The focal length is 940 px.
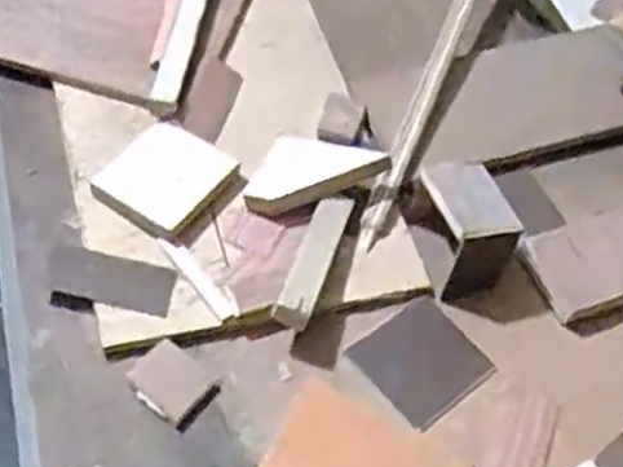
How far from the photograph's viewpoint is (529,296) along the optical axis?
63.1 cm

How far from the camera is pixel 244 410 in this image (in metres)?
0.56

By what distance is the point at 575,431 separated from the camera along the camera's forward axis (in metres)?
0.59

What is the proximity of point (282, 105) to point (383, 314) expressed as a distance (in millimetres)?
166

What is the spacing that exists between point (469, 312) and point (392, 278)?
53 mm

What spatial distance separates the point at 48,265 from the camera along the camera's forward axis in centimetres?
59.8

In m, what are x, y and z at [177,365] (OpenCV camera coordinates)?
(-0.081, 0.080, 0.570)

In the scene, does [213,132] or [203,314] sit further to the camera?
[213,132]

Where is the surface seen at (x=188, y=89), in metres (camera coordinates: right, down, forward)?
(-0.088, -0.102, 0.659)

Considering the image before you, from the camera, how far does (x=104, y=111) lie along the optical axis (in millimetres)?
662

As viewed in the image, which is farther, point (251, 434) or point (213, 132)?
point (213, 132)

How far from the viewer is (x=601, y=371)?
0.62 m

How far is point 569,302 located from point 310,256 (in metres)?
0.17

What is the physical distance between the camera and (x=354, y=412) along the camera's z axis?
0.58 m

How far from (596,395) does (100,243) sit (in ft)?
1.07

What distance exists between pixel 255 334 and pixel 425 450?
123 millimetres

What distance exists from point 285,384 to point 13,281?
187 millimetres

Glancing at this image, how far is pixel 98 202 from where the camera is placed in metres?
0.61

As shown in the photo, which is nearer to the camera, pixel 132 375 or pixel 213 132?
pixel 132 375

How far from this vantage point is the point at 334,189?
24.88 inches

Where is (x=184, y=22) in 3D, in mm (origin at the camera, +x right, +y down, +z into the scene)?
(-95, -158, 692)
